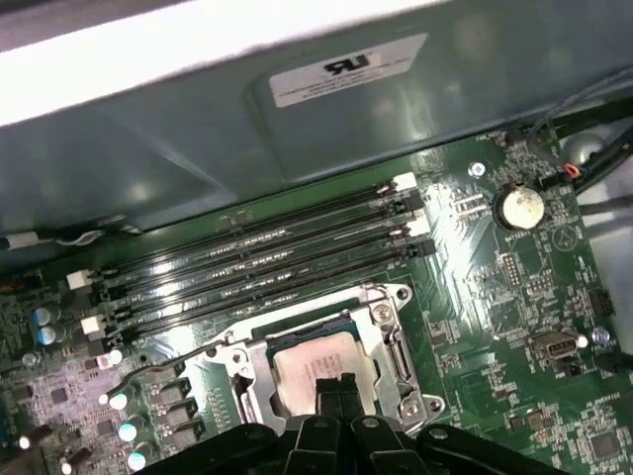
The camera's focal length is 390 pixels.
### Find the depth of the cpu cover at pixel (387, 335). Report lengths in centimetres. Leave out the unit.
18.3

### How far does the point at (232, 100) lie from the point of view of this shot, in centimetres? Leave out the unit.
7.6

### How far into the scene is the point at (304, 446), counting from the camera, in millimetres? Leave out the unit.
95

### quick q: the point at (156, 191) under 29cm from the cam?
yes

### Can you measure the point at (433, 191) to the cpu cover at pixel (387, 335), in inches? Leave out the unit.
2.8

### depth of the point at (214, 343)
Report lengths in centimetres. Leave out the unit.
18.0

